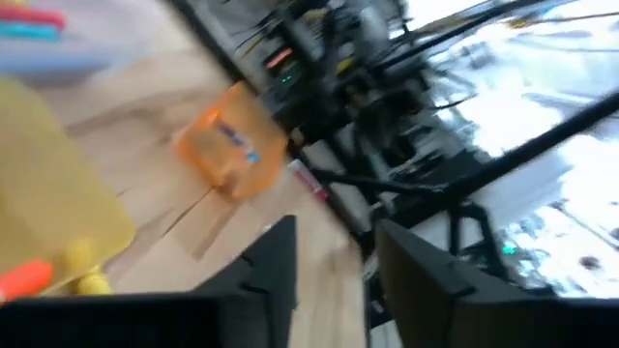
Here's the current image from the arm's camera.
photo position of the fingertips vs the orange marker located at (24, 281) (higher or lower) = higher
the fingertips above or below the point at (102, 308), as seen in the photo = above
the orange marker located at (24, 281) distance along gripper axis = 5.2 centimetres
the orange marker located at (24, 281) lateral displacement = left by 17.8 centimetres
